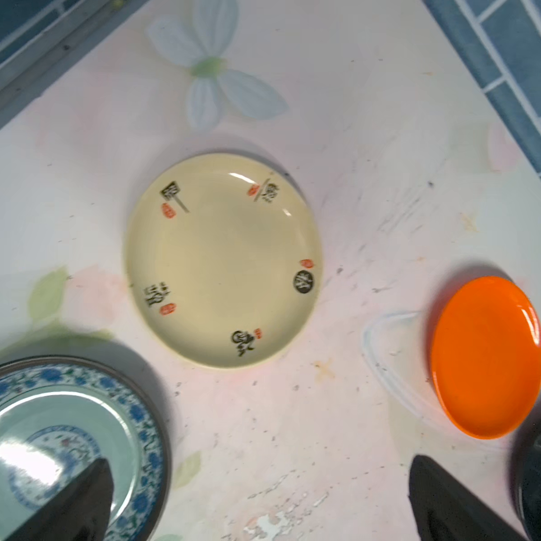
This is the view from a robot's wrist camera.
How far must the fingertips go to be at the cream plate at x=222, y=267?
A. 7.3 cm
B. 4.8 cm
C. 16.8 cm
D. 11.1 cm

C

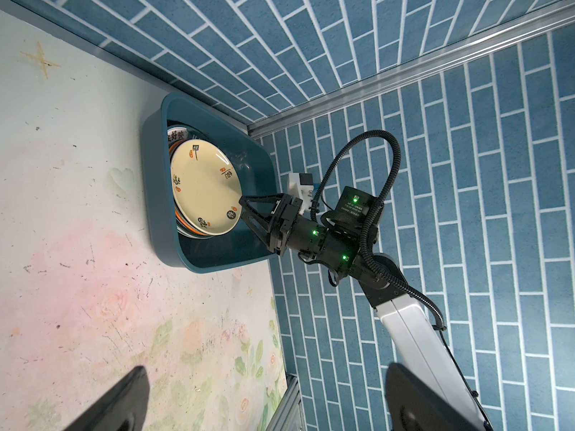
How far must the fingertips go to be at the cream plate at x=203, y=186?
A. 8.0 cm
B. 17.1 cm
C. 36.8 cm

C

